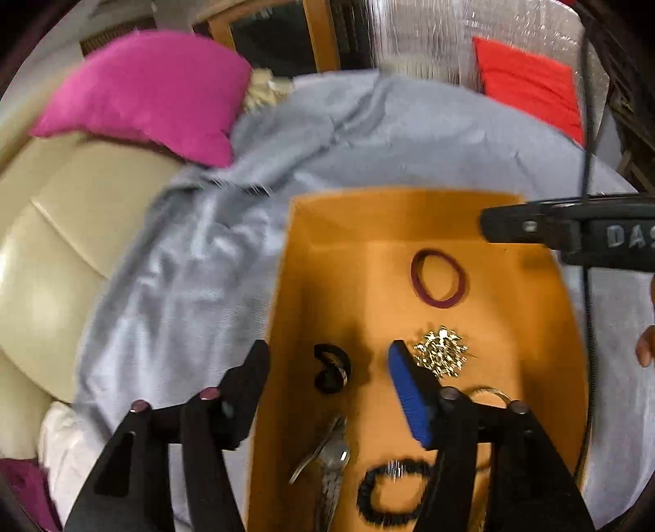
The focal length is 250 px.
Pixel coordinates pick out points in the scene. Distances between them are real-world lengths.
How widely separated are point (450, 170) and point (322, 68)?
60.8 cm

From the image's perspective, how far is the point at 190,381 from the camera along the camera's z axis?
190mm

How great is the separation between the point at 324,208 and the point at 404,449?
0.192 m

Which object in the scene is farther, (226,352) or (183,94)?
(183,94)

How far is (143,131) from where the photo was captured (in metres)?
0.241

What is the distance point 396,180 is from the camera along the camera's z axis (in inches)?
11.31

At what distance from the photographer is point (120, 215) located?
0.269m

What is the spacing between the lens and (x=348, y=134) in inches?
15.88

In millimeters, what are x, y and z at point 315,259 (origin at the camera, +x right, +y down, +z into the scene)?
(-11, -20, 233)

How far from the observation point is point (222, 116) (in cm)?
32.4

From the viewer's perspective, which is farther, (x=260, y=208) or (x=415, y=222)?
(x=260, y=208)

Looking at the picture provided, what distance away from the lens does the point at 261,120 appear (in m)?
0.370

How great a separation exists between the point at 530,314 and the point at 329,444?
0.184 m

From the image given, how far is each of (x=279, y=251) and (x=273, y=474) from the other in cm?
20.9

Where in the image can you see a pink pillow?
(147, 89)

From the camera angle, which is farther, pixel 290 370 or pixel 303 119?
pixel 303 119

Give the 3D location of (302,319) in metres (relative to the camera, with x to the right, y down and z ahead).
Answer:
(-0.020, 0.031, 0.202)

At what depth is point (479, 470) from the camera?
0.112m

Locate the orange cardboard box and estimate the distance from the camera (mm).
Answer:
(287, 286), 171 mm

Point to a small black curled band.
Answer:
(333,368)
